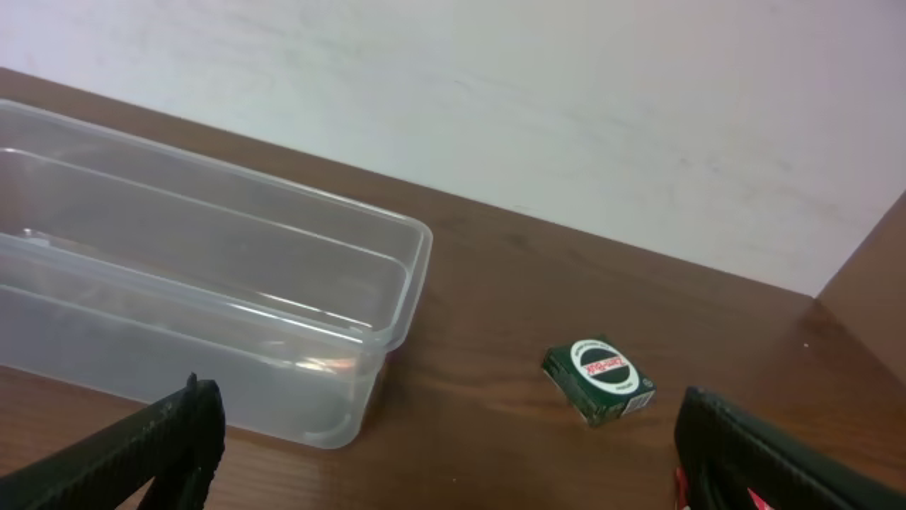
Teleop here, how wide is the small green box so I can set the jaws?
=> Around 2.4 in
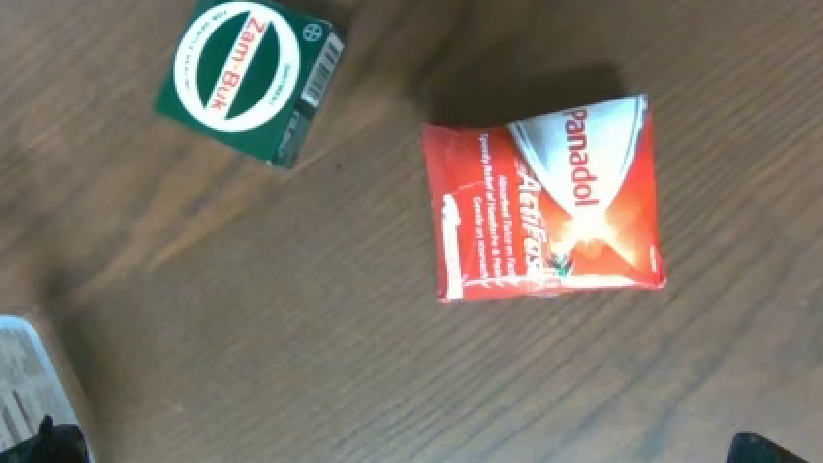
Teleop here, how wide is the box at (258,54) so I can set the jaws?
=> Around 2.6 in
